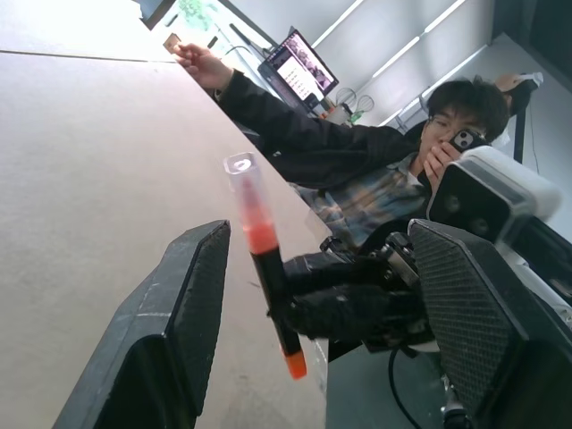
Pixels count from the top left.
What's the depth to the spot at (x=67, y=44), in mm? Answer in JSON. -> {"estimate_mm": 318}
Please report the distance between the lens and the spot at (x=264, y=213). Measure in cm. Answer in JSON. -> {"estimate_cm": 12.0}
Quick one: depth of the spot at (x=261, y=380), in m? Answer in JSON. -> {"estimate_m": 0.248}
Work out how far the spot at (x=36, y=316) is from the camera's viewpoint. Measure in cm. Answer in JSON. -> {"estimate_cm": 15.4}
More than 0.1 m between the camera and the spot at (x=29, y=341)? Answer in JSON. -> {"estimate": true}
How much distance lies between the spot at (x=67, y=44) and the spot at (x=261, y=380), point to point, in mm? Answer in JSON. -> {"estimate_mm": 336}
